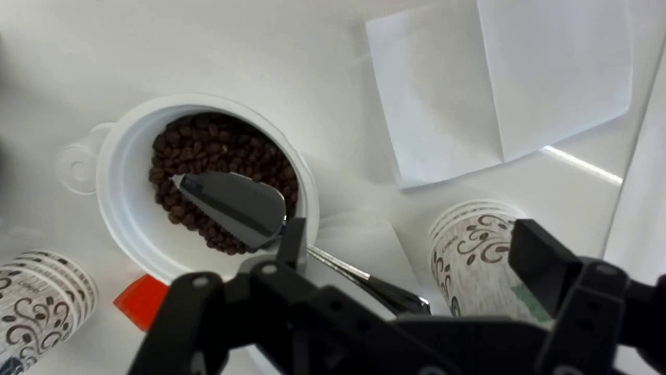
which farther the spot at pixel (239, 99) or the spot at pixel (176, 98) = the spot at pixel (239, 99)
camera-to-spot at pixel (508, 92) distance = 26.8 cm
range to the spot at pixel (415, 17) = 25.4 cm
the spot at pixel (319, 176) range from camera = 30.6 cm
